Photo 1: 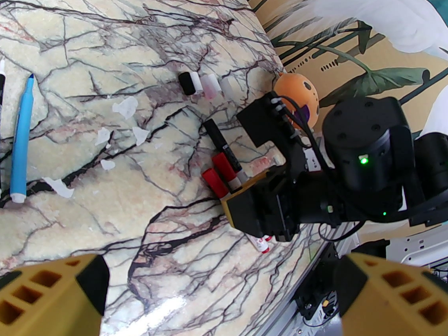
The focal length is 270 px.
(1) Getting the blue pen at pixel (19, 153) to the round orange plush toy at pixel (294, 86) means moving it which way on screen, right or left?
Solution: Right.
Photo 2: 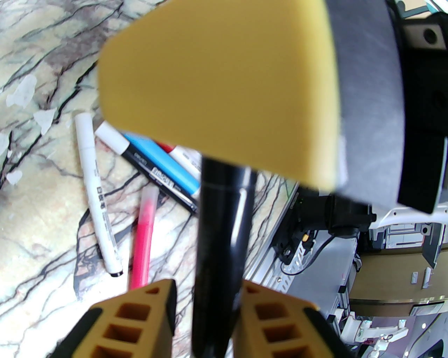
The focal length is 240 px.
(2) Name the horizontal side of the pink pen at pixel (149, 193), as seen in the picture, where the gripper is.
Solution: Right.
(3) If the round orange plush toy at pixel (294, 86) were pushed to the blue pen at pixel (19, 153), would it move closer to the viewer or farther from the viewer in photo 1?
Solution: Closer.
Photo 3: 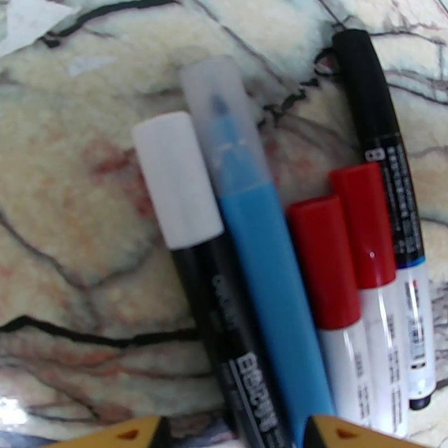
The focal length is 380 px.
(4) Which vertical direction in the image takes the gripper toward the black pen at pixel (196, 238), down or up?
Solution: Up.
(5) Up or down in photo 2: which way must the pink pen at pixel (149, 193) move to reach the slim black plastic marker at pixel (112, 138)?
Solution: Up.
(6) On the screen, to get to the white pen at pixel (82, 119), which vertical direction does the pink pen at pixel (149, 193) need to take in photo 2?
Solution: Up.
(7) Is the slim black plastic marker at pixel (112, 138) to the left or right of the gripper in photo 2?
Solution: Left.
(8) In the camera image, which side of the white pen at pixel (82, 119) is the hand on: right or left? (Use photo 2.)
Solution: Right.
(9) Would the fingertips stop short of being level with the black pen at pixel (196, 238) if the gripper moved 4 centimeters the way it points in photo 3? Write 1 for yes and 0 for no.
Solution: 0
